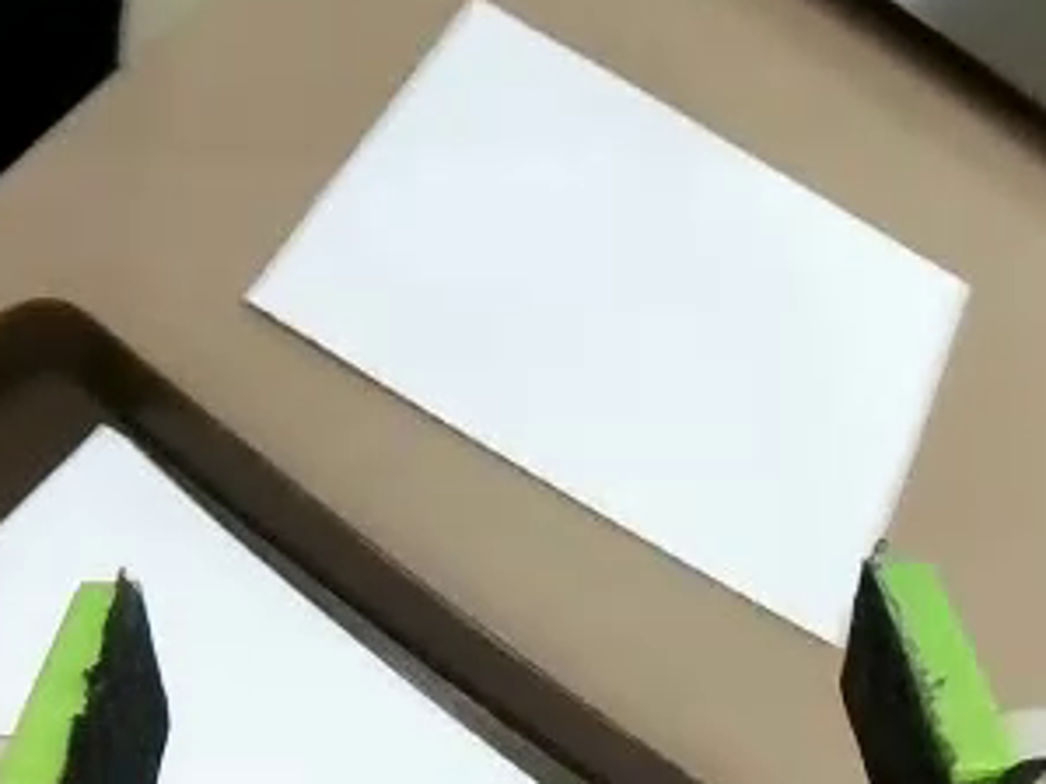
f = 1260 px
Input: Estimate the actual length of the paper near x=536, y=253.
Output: 30.2cm
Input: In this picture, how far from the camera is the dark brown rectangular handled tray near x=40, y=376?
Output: 49.1cm
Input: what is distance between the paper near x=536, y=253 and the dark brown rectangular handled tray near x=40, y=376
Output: 22.9cm
